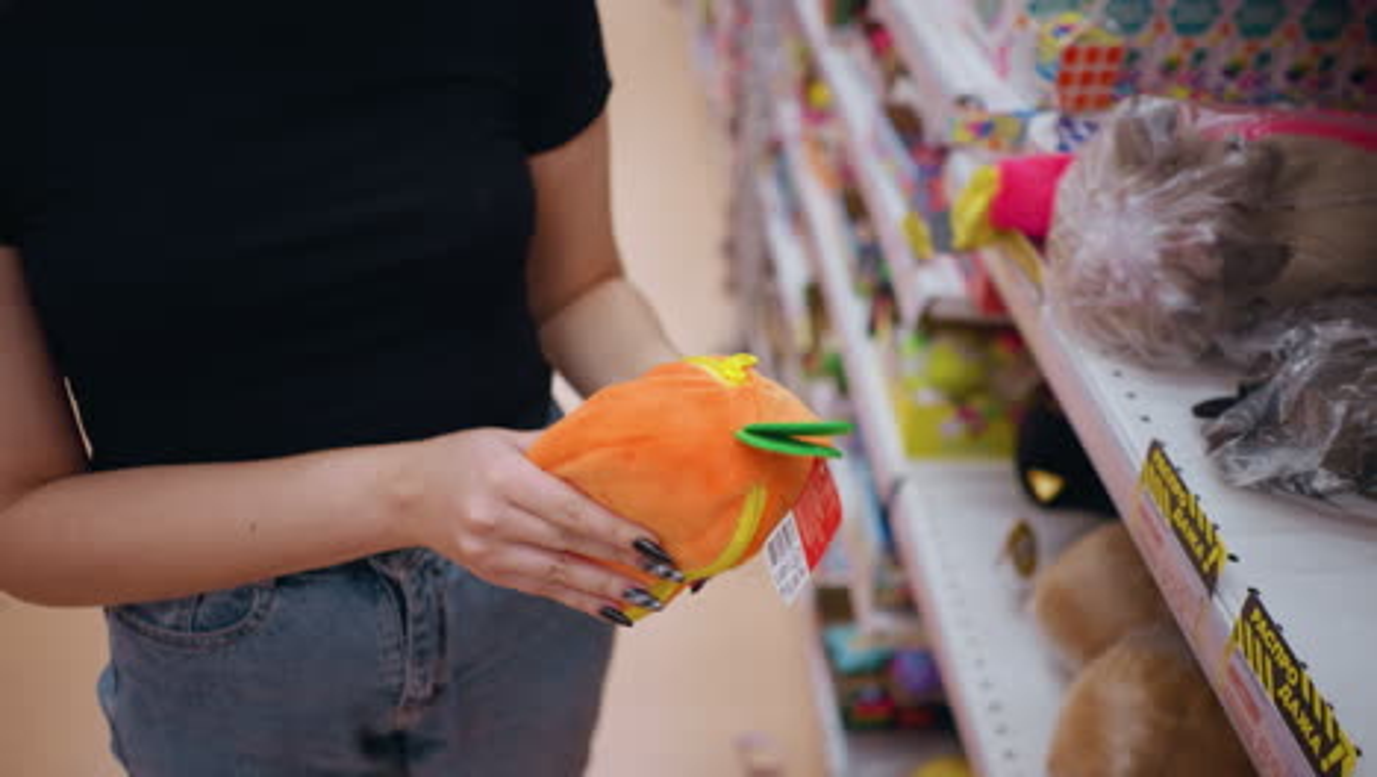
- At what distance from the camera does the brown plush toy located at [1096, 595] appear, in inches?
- About 44.5 inches from the camera.
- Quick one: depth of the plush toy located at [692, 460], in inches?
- Somewhere near 32.3 inches.
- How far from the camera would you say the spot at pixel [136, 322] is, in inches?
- About 34.4 inches.
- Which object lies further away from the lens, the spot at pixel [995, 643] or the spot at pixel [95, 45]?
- The spot at pixel [995, 643] is farther.
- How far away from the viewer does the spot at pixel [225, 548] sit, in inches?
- Roughly 34.4 inches.
